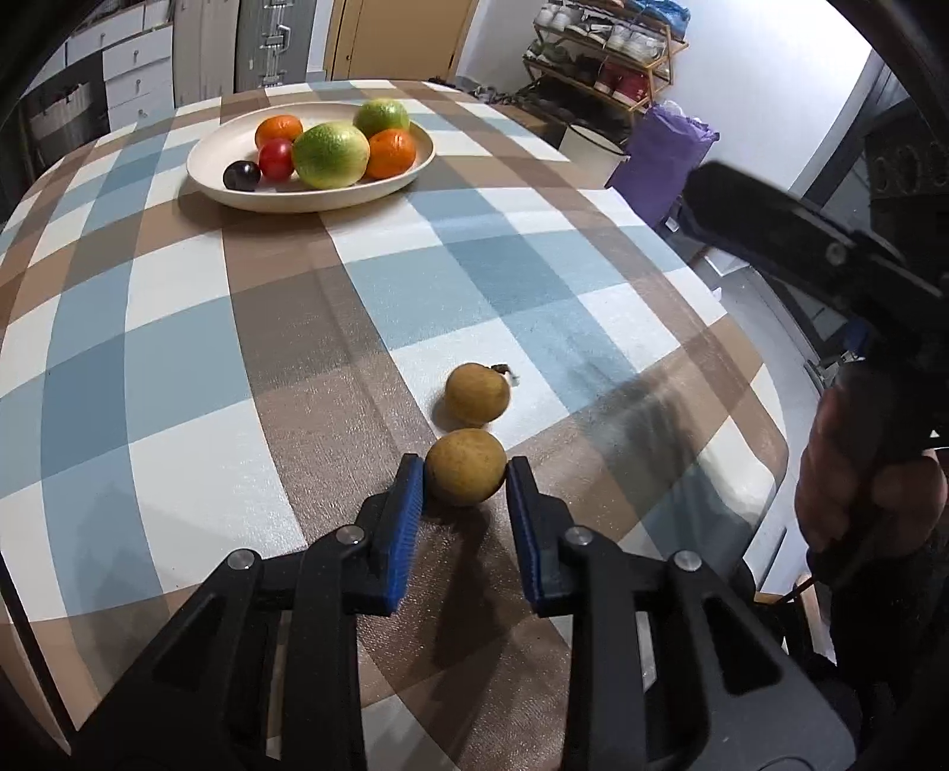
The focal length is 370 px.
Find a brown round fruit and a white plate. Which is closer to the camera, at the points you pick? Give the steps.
Brown round fruit: pixel (466, 461), depth ≈ 11.5 cm
White plate: pixel (232, 143), depth ≈ 21.8 cm
Comparison: 11.5 < 21.8
Answer: brown round fruit
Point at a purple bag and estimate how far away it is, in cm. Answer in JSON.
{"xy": [667, 146], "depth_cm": 97.4}
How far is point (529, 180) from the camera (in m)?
0.313
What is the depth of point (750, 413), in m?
0.225
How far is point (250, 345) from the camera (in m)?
0.146
